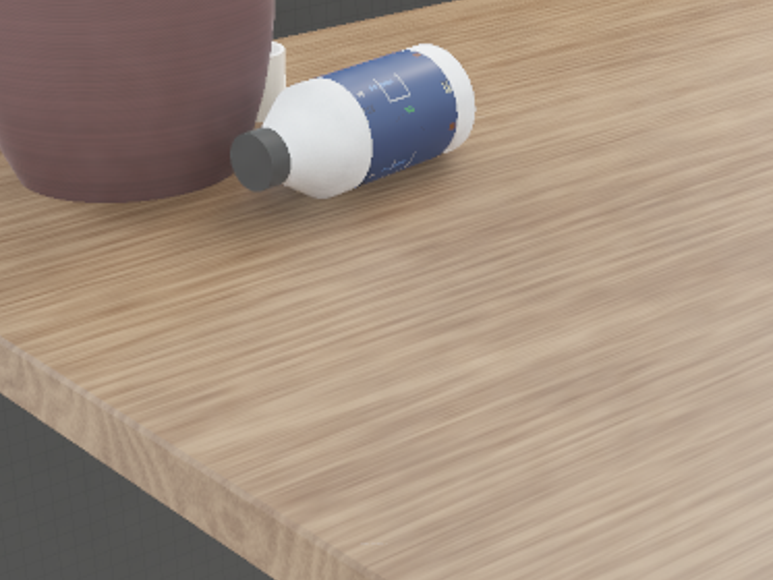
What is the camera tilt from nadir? 68°
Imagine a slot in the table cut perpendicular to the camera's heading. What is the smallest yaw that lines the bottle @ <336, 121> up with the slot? 48°
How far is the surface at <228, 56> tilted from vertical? 9°
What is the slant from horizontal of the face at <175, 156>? 71°
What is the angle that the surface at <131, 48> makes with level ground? 85°
